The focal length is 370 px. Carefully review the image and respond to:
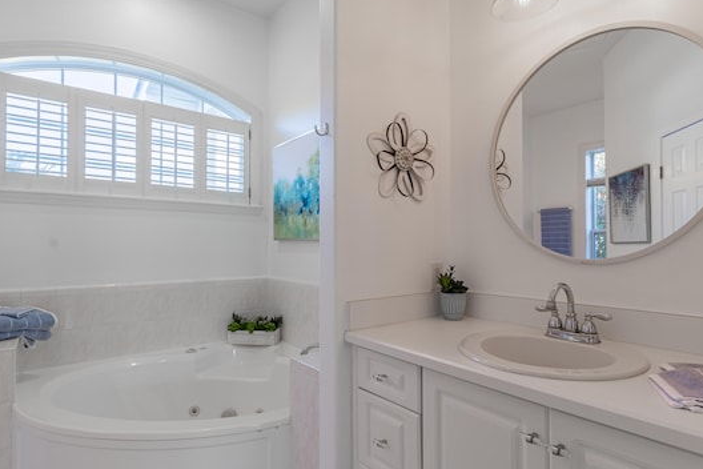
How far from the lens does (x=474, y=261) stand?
1.66m

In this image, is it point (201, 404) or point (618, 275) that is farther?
point (201, 404)

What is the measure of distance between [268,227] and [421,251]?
1830mm

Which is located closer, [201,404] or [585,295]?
[585,295]

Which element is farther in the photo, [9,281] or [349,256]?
[9,281]

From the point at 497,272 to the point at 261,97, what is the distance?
2485 mm

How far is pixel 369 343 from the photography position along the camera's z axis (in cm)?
127

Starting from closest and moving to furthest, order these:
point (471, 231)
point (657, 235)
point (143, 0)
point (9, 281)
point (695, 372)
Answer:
1. point (695, 372)
2. point (657, 235)
3. point (471, 231)
4. point (9, 281)
5. point (143, 0)

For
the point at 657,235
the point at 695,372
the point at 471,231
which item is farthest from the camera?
the point at 471,231

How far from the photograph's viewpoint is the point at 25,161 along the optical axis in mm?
2326

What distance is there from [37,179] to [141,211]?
0.56 meters

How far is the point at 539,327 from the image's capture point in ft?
4.52

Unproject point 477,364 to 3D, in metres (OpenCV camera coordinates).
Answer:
(0.35, 0.36, 0.98)

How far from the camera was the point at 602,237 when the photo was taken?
126cm

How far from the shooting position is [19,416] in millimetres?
1852

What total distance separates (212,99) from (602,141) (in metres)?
2.75

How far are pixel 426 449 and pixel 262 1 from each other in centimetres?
325

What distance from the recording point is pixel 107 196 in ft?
8.26

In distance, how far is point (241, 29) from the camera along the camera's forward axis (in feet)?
10.1

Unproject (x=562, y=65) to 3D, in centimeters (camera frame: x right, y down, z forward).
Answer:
(81, -64, 138)

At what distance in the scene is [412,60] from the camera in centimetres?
164

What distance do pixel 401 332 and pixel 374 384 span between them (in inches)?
8.2

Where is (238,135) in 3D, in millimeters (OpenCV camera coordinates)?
(-905, -802, 3080)
